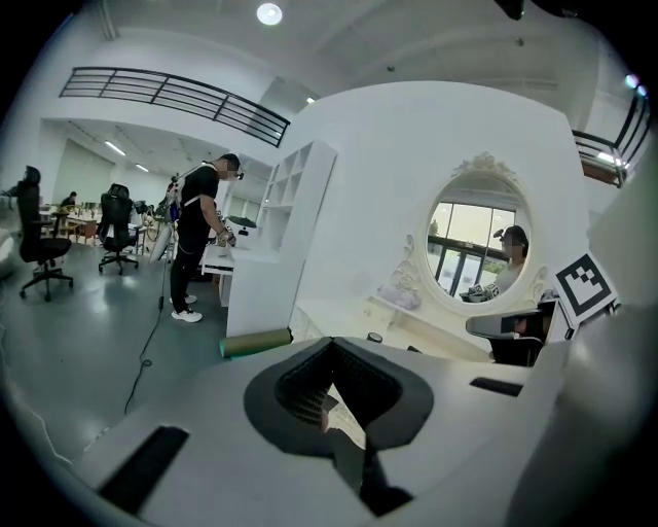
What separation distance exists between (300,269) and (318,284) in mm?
265

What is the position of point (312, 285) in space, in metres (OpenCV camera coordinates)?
(-0.151, 0.192, 1.272)

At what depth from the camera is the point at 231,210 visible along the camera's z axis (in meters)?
3.01

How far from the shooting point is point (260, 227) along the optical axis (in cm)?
194.4

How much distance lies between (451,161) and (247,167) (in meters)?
3.77

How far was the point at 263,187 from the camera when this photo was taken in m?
3.28

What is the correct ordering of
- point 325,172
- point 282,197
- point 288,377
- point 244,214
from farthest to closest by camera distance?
point 244,214
point 282,197
point 325,172
point 288,377

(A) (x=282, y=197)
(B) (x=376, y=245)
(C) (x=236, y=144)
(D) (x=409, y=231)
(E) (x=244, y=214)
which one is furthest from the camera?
(E) (x=244, y=214)

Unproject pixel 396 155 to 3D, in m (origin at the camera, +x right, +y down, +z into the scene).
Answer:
(0.422, -0.682, 0.836)

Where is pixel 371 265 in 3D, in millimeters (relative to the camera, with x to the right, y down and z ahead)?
(243, 15, 891)

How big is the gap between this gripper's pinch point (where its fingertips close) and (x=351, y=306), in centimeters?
62.9

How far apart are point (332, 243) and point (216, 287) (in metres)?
1.84

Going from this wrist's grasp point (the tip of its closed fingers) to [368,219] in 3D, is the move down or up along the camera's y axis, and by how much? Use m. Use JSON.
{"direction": "up", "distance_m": 0.324}

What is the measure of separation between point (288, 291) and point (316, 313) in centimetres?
87.7

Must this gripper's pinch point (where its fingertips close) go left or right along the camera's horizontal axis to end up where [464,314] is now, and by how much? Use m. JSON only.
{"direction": "right", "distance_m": 0.514}

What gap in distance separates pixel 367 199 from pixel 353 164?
401 mm

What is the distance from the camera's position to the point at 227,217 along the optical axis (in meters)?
2.20

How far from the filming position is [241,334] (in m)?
1.16

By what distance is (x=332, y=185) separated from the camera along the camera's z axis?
1273 mm

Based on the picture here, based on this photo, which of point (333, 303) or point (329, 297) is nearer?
point (333, 303)

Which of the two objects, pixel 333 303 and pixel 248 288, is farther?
pixel 248 288

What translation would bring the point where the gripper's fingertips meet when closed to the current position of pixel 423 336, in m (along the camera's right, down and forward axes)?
(0.374, 0.249, 0.439)

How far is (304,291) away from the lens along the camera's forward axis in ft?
4.40

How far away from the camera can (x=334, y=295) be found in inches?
42.13

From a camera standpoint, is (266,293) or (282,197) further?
(282,197)

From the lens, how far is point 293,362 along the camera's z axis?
7.2 cm

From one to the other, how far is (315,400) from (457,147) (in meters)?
1.07
